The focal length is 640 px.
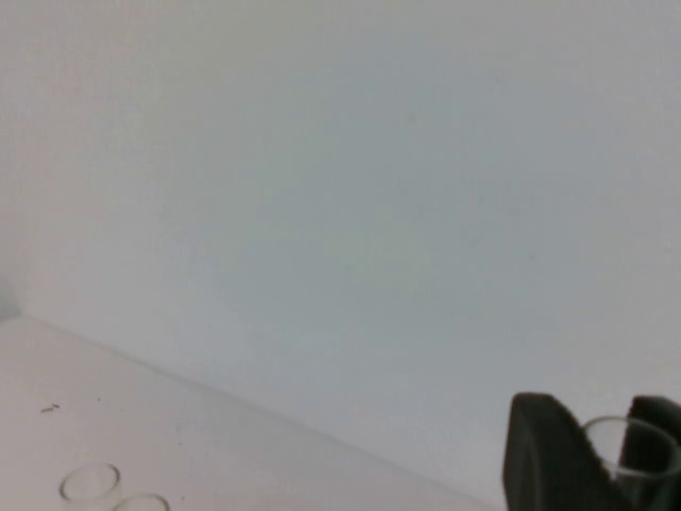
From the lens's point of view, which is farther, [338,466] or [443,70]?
[338,466]

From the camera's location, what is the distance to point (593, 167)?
297mm

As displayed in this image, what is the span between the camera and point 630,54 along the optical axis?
0.898ft

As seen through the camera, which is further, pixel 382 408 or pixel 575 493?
pixel 382 408

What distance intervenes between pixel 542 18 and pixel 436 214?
0.346 ft

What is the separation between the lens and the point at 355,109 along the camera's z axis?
342 mm

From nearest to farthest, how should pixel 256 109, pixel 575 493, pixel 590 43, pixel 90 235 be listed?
pixel 575 493 < pixel 590 43 < pixel 256 109 < pixel 90 235

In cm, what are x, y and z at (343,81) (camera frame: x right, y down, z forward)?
(0.6, -9.6, 34.0)

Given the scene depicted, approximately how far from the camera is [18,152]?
1.690ft

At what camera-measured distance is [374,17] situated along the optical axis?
1.044 ft

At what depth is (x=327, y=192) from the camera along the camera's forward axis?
1.208 feet

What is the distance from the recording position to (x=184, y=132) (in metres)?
0.407

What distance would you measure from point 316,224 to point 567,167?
144 millimetres

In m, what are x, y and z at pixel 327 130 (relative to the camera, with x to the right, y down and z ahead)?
(-0.003, -0.073, 0.355)

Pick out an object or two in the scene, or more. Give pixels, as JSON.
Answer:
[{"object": "clear test tube", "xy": [638, 468]}]

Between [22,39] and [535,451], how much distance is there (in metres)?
0.484

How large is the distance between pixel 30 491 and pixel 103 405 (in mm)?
88

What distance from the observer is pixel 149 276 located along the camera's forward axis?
1.568 ft
